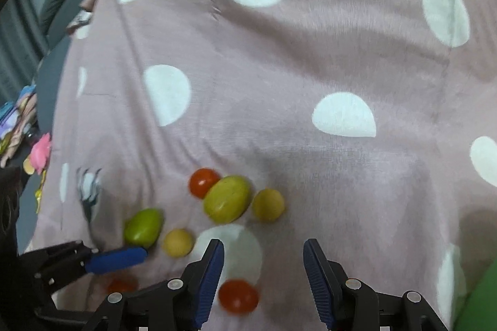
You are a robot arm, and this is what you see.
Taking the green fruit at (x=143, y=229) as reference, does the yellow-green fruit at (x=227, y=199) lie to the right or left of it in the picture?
Right

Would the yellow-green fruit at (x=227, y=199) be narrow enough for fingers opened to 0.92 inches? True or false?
False

